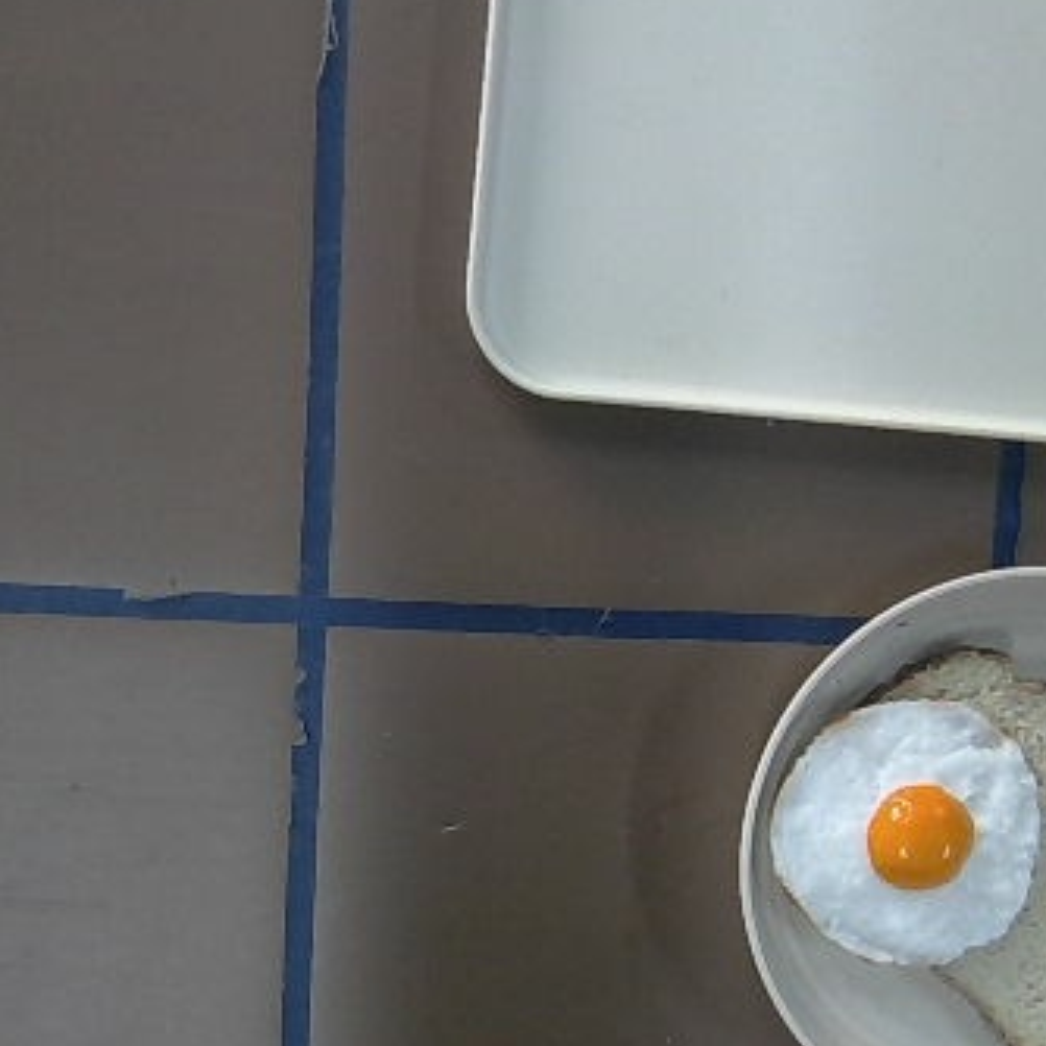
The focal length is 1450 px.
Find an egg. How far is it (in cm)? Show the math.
Pixel: (906, 815)
Edge pixels: (771, 833), (1038, 833)
Size in pixels = 1038 - 771 = 267 px
Physical size ≈ 9.0 cm
Distance = focal length · physical size / size in pixels = 1450 · 9.0 / 267 = 48.9 cm
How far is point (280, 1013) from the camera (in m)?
0.513
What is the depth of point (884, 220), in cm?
49.4
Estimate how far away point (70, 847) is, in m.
0.505
